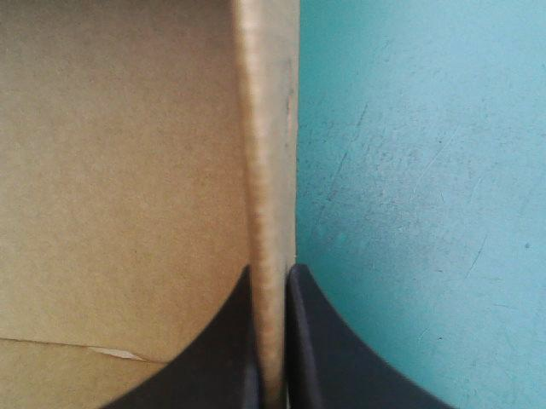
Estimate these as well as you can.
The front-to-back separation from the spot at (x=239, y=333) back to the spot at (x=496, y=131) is 310 mm.
